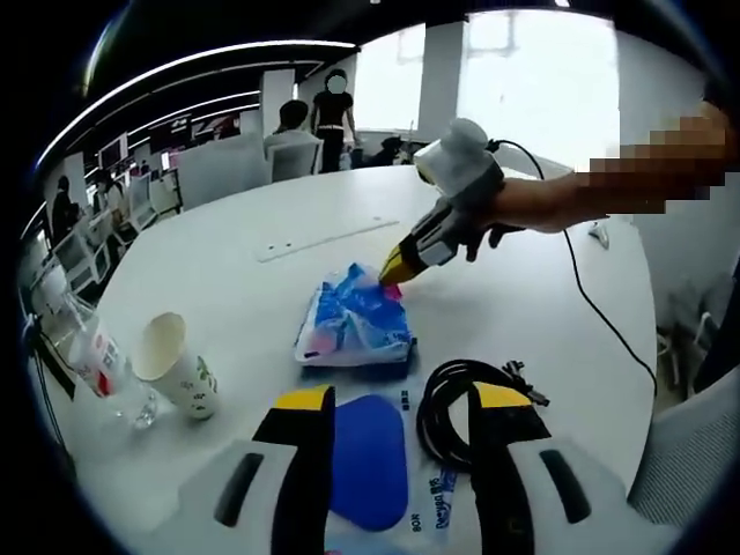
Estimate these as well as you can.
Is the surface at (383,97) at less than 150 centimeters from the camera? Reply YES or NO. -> NO
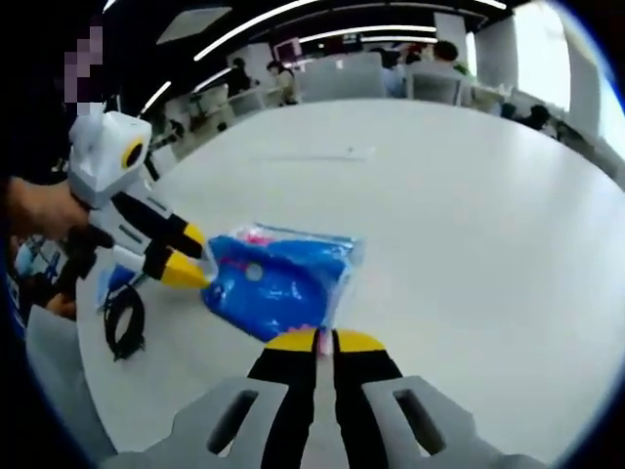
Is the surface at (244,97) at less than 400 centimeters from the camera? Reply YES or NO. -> YES
